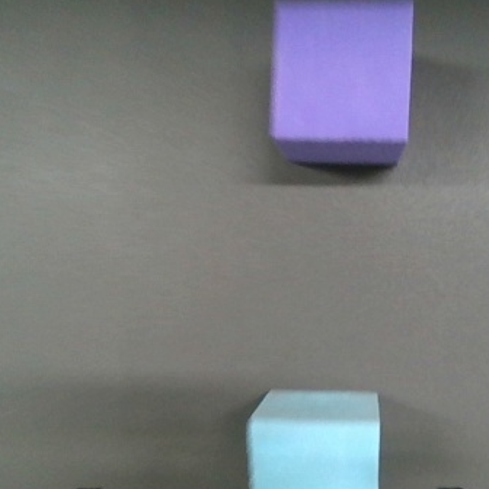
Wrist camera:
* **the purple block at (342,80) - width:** 62 mm
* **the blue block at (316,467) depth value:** 247 mm
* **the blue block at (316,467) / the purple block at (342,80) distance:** 171 mm
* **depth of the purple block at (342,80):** 249 mm
